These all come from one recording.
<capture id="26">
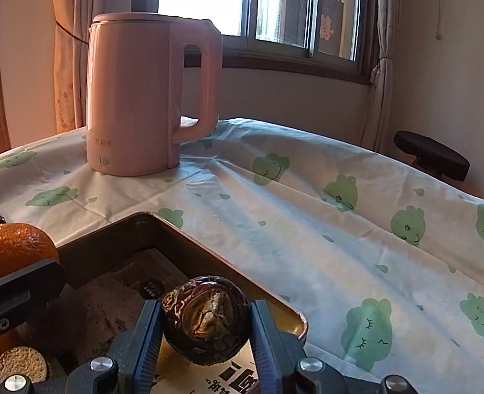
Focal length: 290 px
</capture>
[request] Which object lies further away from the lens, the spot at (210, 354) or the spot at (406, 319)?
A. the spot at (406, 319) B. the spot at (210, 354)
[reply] A
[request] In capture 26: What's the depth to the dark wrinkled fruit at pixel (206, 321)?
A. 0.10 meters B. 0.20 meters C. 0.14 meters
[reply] A
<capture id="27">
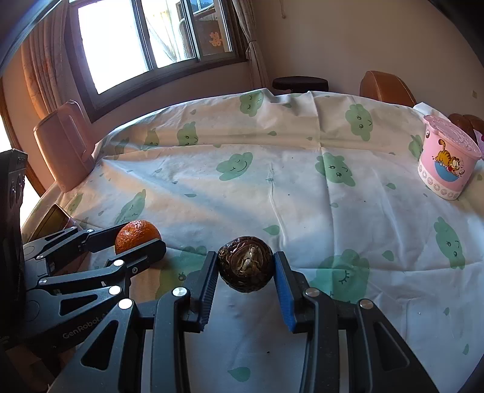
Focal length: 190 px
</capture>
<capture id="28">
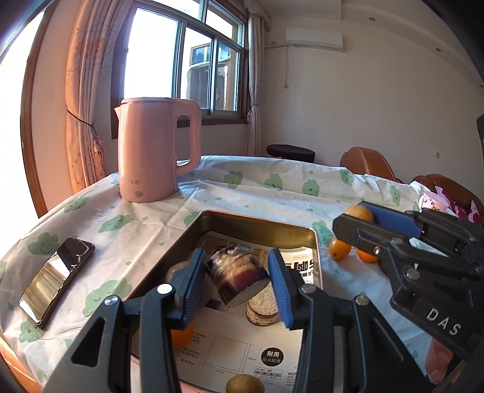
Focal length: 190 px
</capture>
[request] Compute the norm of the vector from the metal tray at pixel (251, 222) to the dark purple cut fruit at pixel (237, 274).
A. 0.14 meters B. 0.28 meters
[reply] A
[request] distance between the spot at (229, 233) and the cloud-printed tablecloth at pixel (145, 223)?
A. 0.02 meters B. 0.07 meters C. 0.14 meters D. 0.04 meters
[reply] C
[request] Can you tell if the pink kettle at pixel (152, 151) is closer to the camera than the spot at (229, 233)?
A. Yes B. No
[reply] B
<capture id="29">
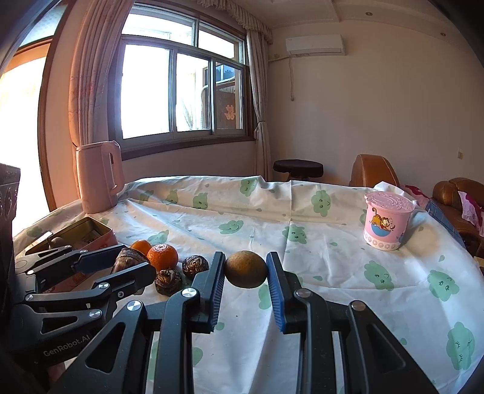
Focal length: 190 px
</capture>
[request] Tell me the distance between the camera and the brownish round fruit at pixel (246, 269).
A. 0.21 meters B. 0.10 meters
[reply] B
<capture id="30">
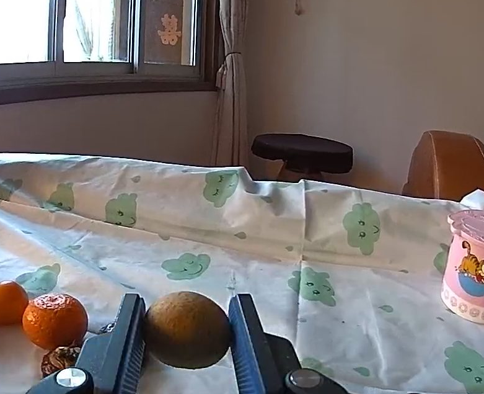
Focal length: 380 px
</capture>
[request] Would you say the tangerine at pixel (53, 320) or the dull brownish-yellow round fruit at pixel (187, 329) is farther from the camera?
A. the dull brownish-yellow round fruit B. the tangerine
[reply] B
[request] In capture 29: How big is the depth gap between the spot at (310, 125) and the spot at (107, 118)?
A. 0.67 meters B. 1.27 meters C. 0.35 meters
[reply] B
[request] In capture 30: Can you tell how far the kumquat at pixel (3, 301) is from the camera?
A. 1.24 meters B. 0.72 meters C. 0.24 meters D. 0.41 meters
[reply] C
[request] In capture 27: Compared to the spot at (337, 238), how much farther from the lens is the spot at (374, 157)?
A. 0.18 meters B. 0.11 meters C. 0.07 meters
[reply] C
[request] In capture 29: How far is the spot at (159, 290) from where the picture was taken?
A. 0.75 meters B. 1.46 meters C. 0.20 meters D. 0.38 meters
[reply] C
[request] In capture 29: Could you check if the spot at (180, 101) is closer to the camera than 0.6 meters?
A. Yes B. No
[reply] B
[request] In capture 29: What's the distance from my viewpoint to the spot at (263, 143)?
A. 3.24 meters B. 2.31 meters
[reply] B
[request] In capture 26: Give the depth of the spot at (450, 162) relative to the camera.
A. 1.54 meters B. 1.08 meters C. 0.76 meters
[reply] A
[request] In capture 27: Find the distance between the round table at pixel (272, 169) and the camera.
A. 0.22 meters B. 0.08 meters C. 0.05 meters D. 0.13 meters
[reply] A
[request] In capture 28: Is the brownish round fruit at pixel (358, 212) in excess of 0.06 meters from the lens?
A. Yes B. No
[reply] A
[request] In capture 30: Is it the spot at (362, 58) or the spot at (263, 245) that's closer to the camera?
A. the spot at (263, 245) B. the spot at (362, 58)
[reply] A
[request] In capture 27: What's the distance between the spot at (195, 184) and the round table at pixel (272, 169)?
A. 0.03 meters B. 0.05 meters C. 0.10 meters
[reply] C
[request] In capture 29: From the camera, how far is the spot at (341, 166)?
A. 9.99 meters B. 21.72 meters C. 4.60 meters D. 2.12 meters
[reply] D
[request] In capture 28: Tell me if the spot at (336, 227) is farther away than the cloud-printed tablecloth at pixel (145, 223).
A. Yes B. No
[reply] B
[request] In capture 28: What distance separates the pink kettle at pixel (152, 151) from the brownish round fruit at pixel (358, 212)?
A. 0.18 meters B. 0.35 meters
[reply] B
